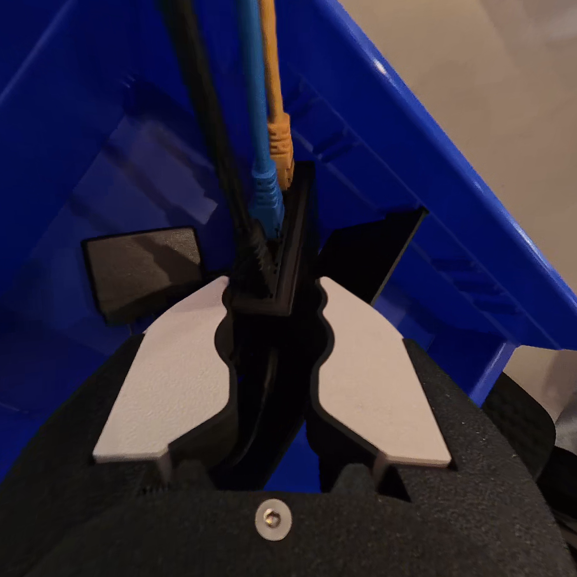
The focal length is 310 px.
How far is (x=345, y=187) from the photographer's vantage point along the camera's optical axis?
0.516ft

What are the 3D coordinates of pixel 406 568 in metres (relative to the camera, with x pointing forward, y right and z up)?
(0.044, 0.017, -0.040)

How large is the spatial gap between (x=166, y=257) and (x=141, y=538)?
12.5 cm

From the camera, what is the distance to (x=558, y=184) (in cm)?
29.5

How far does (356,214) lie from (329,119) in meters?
0.059

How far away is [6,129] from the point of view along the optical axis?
9.5 cm

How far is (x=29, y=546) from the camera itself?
46 mm

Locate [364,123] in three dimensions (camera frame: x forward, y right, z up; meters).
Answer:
(0.117, 0.027, 0.060)

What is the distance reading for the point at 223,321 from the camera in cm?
9.9

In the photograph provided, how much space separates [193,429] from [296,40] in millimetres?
117

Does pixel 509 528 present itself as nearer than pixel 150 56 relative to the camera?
Yes

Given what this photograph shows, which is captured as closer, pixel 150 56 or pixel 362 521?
pixel 362 521

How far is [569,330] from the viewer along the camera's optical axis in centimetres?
17.4

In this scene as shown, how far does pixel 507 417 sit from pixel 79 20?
0.376 metres

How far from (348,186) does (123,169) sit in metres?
0.117

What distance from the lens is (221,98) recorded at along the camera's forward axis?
14.8 cm

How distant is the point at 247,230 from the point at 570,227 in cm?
35.0

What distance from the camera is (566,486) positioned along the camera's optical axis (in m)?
0.501

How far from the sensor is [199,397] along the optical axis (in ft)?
0.237

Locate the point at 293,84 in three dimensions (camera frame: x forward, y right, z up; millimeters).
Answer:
(118, 1, 74)
